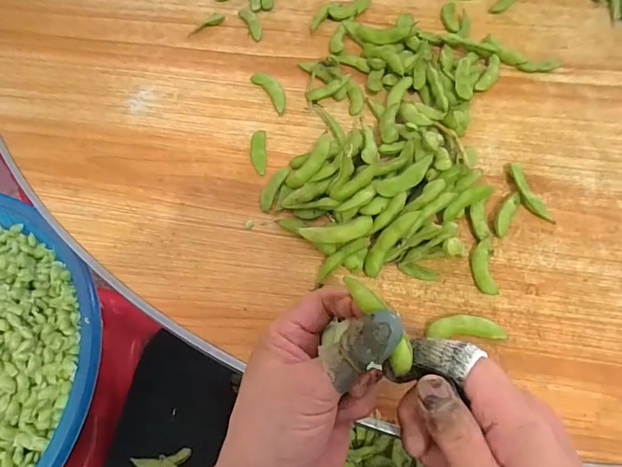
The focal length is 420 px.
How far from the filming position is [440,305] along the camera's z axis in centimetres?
31.6

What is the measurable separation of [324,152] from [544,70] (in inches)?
9.60

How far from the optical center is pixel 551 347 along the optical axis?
30.7cm

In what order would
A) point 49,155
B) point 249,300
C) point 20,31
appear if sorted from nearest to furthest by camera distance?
point 249,300
point 49,155
point 20,31

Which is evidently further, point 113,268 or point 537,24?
point 537,24

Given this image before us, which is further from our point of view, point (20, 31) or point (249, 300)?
point (20, 31)

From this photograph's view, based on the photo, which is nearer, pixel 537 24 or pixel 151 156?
pixel 151 156

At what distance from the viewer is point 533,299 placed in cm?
32.1

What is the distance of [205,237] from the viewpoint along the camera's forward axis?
1.074ft

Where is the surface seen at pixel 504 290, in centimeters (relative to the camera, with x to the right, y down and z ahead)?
(14.2, 4.2, 32.3)

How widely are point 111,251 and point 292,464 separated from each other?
0.207 metres

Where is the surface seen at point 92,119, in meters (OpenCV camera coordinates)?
(-0.197, -0.103, 0.369)

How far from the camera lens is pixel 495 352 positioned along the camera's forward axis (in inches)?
11.92

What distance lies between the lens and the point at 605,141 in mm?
389

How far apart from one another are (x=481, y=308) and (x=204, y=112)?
283mm

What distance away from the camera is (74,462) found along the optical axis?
0.480m

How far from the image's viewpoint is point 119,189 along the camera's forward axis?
34.2 centimetres

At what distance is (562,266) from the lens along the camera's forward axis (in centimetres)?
33.4

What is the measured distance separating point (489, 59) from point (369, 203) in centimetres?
21.6

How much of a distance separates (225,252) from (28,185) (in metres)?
0.180

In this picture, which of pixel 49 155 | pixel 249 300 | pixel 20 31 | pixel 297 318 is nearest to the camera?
pixel 297 318

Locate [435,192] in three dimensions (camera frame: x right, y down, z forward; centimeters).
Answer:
(9.2, -3.1, 32.3)

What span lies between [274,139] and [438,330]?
20.6cm
